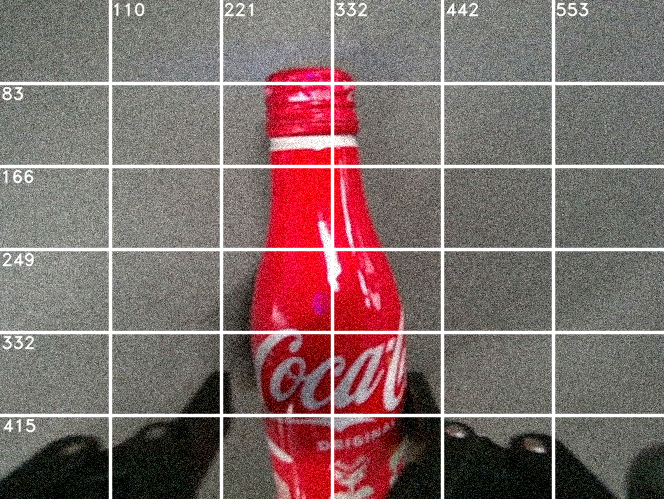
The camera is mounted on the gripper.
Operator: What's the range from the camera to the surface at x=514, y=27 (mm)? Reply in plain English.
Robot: Depth: 150 mm.
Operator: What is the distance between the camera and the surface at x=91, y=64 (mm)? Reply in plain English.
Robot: It's about 132 mm away.
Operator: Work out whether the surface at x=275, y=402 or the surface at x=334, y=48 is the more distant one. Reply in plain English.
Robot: I think the surface at x=334, y=48.
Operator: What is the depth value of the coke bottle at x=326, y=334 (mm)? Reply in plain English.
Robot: Close to 111 mm.
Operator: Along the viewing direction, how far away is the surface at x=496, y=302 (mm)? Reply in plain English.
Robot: The surface at x=496, y=302 sits about 172 mm away.
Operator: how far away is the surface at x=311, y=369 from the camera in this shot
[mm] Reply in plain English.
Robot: 112 mm, roughly.
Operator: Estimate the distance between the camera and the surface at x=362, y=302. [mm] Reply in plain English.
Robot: Depth: 114 mm.
